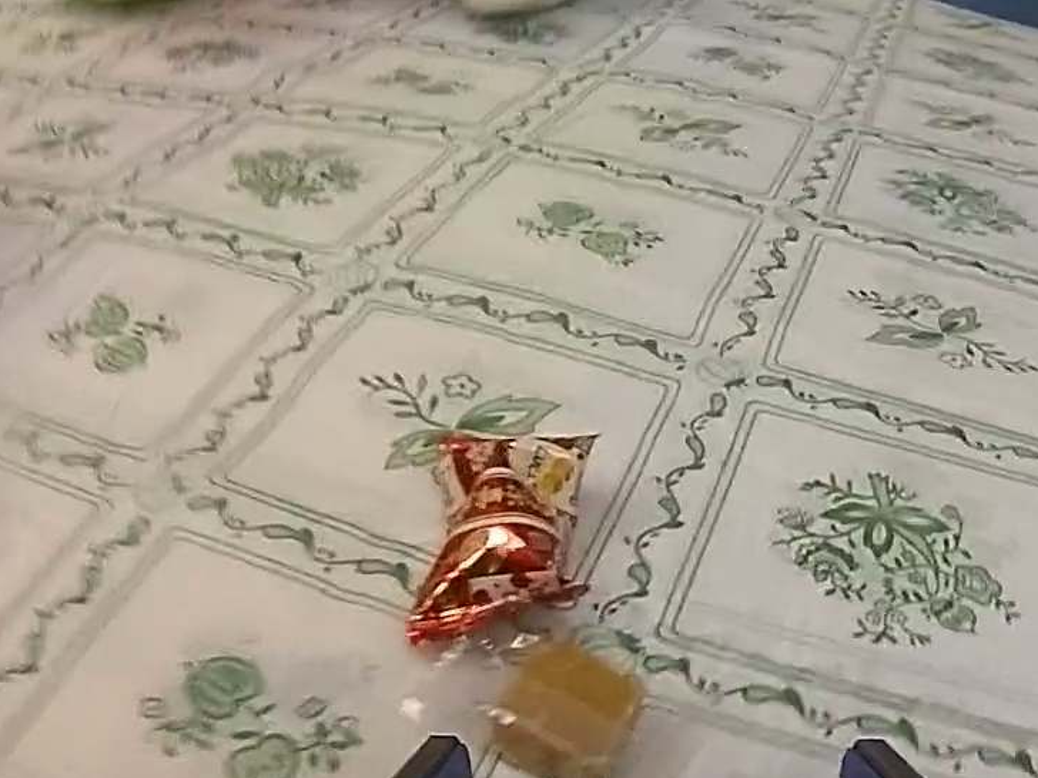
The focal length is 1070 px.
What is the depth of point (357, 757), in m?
0.173
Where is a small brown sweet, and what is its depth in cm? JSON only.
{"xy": [565, 713], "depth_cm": 17.2}
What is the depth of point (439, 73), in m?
0.382
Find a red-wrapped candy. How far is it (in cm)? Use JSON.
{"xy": [509, 488], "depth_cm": 20.2}
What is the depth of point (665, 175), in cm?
33.1
